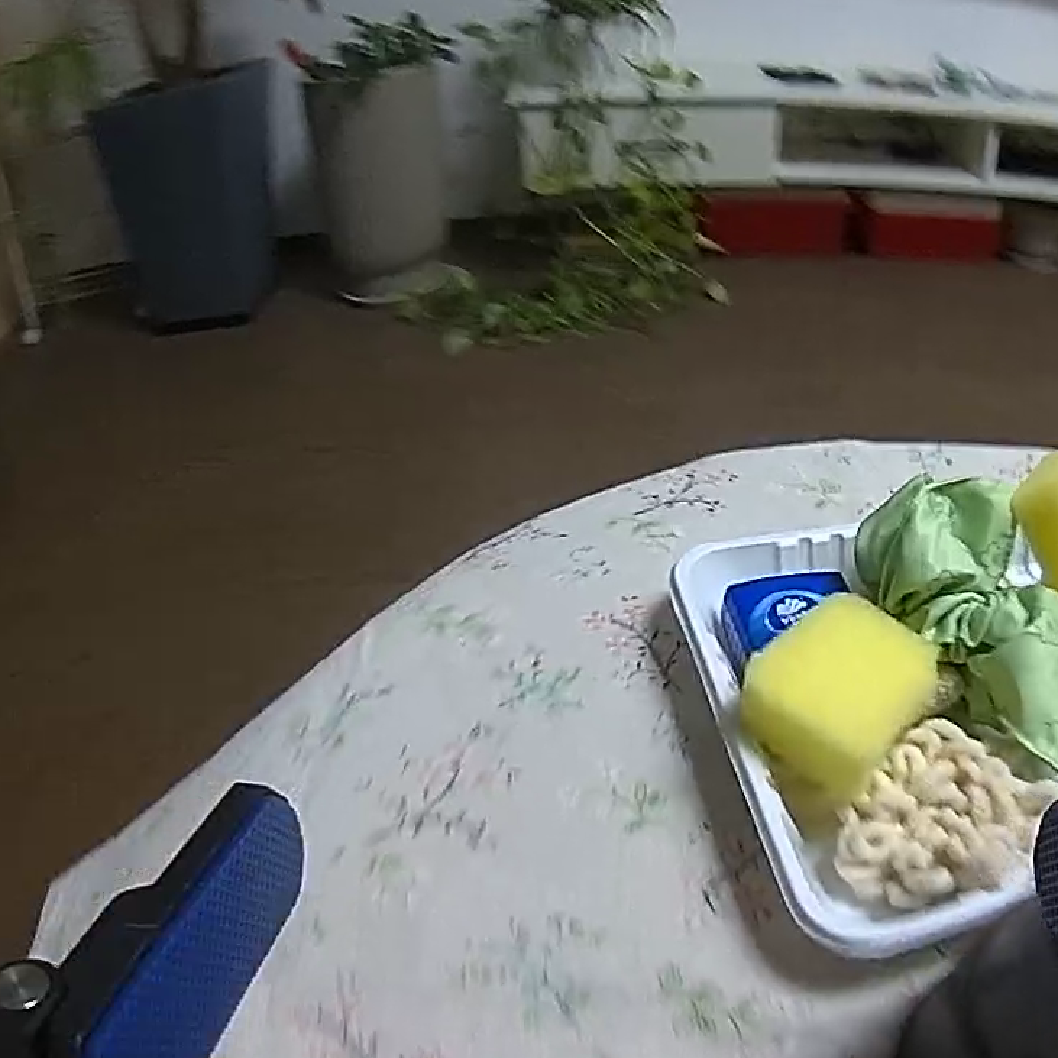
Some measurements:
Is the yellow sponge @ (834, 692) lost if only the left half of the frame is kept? yes
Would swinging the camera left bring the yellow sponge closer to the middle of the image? no
